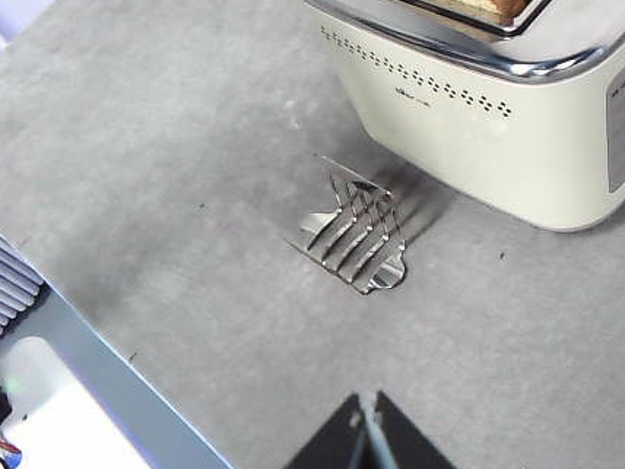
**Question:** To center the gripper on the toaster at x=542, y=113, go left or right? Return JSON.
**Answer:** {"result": "right"}

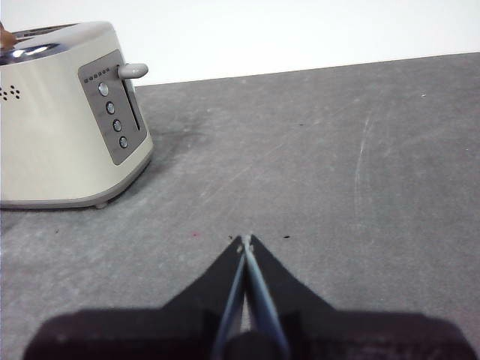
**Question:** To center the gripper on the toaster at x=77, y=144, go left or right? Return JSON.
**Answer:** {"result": "left"}

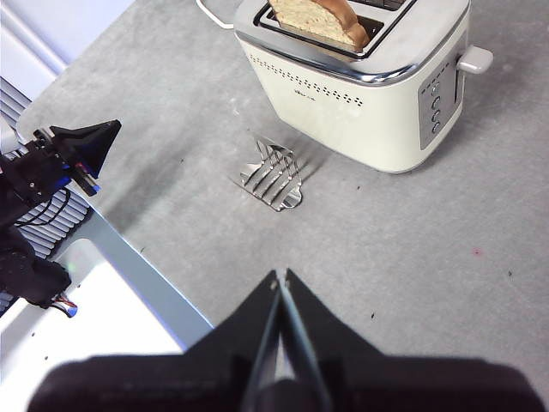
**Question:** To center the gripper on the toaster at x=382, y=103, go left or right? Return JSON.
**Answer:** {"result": "right"}

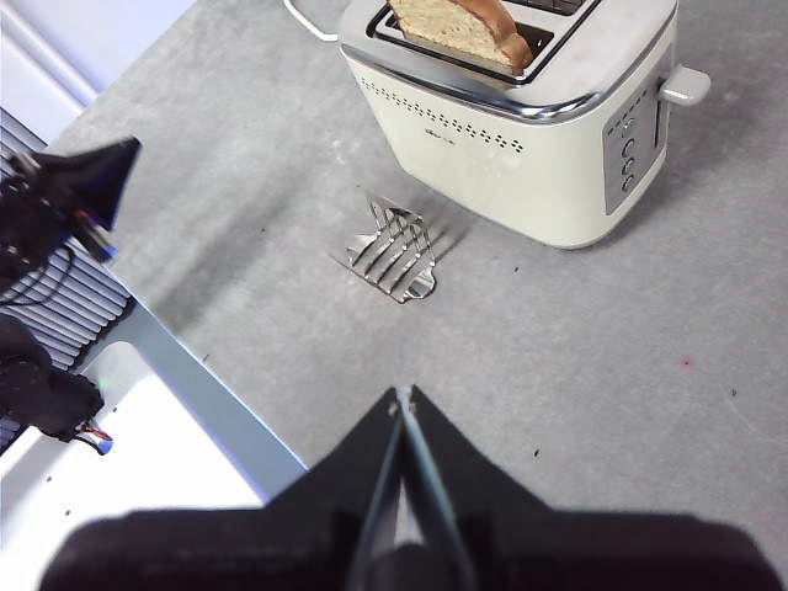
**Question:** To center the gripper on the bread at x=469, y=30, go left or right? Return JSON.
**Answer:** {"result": "right"}

